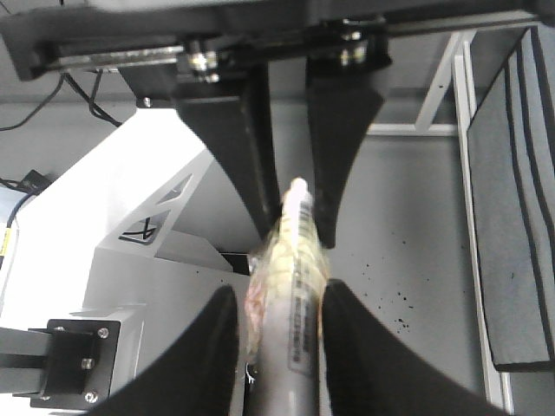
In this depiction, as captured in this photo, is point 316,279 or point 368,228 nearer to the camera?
point 316,279

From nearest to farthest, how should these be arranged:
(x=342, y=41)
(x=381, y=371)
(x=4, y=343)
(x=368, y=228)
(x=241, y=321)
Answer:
(x=381, y=371) → (x=342, y=41) → (x=4, y=343) → (x=241, y=321) → (x=368, y=228)

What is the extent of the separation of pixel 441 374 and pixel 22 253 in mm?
564

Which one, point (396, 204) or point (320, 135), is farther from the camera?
point (396, 204)

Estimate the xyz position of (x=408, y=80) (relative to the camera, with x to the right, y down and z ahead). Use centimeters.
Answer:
(34.0, -31.6, 113.5)

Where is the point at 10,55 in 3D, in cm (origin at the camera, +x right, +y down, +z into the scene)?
(-7.9, -4.2, 12.5)

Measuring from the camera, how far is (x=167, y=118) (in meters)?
0.469

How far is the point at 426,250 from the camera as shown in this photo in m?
1.120

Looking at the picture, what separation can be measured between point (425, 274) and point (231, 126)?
1070 millimetres

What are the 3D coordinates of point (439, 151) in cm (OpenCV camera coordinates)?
(45.5, -13.8, 122.8)

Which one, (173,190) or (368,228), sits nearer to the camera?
(173,190)

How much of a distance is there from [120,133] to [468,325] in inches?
36.42

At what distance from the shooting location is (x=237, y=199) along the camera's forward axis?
4.049 ft

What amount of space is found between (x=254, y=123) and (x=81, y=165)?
437 millimetres

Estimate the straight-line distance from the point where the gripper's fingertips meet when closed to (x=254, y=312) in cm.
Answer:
0.9

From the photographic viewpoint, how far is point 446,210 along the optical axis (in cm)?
115.7

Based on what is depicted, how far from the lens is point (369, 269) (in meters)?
1.115

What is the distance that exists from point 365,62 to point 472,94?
76.7cm

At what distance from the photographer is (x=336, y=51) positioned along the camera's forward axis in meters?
0.109

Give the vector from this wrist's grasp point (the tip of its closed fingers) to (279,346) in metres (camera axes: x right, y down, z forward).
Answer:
(-0.001, 0.002, -0.019)

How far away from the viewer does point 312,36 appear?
0.379ft

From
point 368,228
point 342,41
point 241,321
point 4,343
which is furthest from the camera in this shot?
point 368,228

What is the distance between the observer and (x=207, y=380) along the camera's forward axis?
72 mm

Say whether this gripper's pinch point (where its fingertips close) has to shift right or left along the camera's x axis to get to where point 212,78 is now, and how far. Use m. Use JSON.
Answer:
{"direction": "left", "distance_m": 0.019}

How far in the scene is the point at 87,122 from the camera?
1.420 metres

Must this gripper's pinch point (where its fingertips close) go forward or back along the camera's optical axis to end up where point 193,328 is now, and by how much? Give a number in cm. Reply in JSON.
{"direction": "back", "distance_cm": 2.7}

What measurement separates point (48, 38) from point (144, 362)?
0.498 meters
